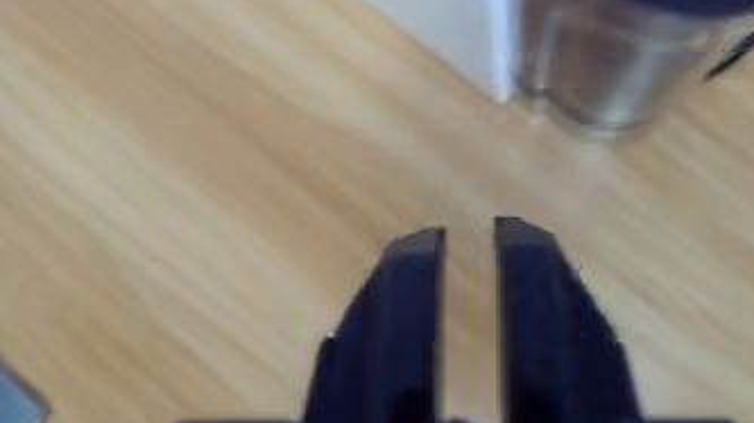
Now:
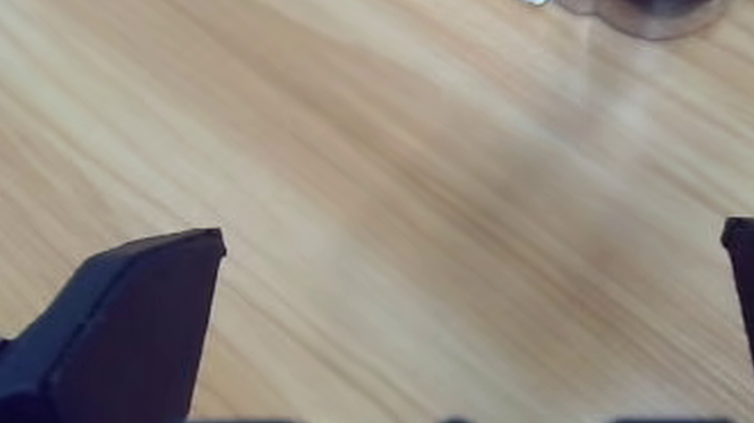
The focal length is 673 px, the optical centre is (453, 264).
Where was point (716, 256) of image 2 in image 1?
[634, 329]
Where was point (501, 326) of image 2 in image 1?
[456, 381]
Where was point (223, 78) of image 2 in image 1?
[212, 144]
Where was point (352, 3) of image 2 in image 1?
[331, 82]
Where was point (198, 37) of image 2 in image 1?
[187, 103]
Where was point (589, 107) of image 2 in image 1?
[538, 195]
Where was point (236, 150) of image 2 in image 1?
[226, 213]
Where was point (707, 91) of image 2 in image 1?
[638, 189]
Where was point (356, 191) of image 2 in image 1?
[334, 257]
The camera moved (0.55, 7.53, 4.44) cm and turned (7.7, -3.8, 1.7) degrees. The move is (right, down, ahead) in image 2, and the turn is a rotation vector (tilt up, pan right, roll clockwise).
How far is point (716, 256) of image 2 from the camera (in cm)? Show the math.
Match in image 1: (634, 329)
Lens distortion: small
With the camera's turn undone = (634, 329) rotated by (-7.7, 3.8, -1.7) degrees = (691, 418)
Disparity in y = 418 - 256 = 162 px
Pixels from centre = 418 - 264 = 154 px
Depth = (focal length · move down - pixels from centre · move ahead) / disparity = (673 · 7.53 - 154 · 4.44) / 162 = (5067.69 - 683.76) / 162 = 4383.93 / 162 = 27.1 cm
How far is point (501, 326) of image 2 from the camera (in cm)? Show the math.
Match in image 1: (456, 381)
Lens distortion: small
With the camera's turn undone = (456, 381) rotated by (-7.7, 3.8, -1.7) degrees = (507, 477)
Disparity in y = 477 - 326 = 151 px
Pixels from centre = 477 - 264 = 213 px
Depth = (focal length · move down - pixels from centre · move ahead) / disparity = (673 · 7.53 - 213 · 4.44) / 151 = (5067.69 - 945.72) / 151 = 4121.97 / 151 = 27.3 cm
